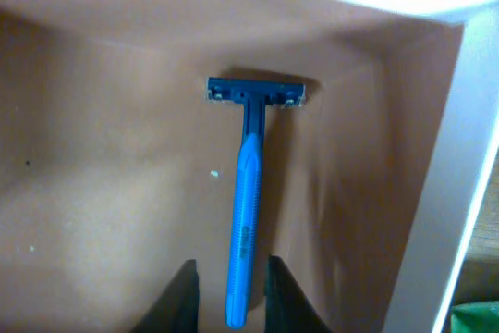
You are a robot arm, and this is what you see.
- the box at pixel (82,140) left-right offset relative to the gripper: 65 millimeters to the left
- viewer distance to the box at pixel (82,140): 140 millimeters
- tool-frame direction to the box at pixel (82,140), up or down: up
